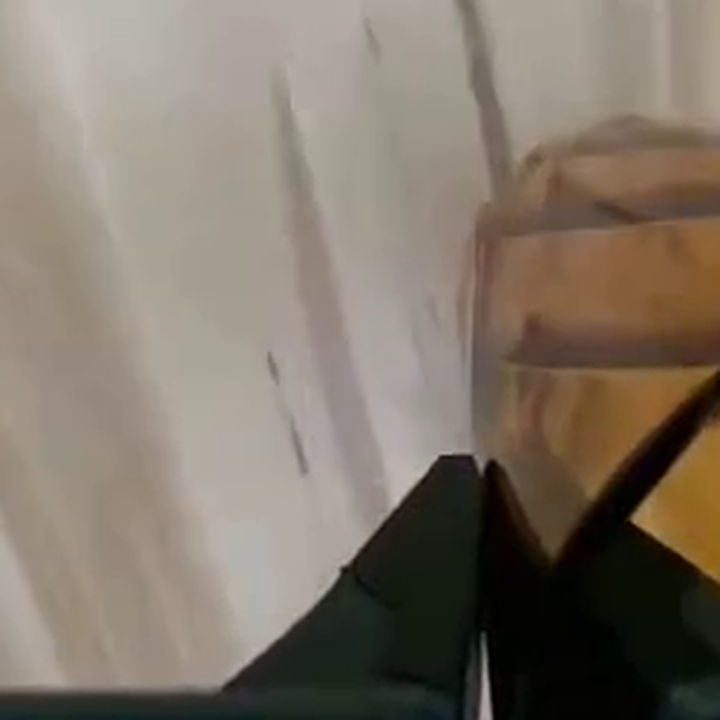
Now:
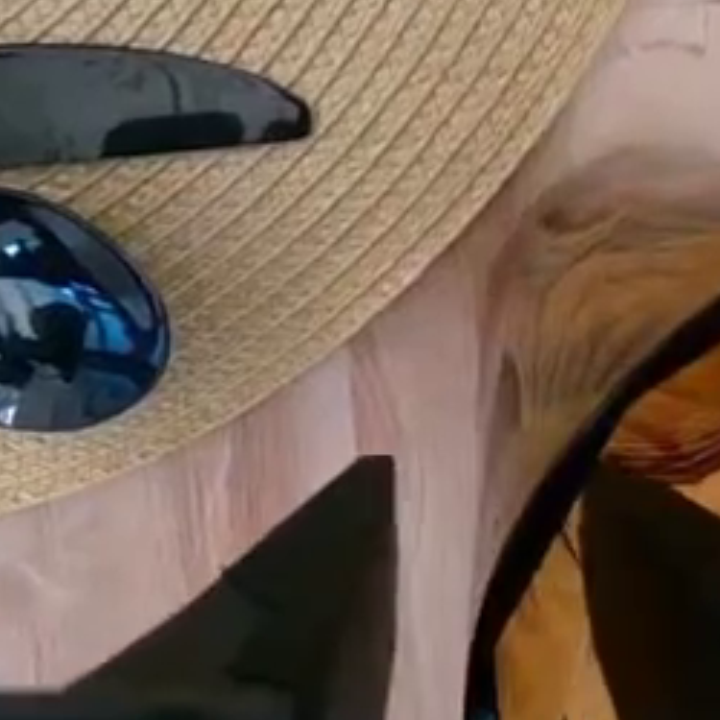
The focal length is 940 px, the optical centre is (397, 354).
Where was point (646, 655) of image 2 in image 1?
on the gripper
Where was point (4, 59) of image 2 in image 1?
out of view
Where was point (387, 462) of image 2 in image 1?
on the gripper
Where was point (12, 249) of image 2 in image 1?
out of view
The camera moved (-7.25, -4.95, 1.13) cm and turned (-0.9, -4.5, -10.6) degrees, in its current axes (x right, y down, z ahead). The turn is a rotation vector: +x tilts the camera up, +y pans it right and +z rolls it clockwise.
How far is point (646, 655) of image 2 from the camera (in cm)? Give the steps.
Same point in image 1: it moves with the camera, so can't triangulate
Depth ≈ 8.4 cm
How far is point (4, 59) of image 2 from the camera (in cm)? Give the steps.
Same point in image 1: out of view, so can't triangulate
Depth ≈ 16.2 cm
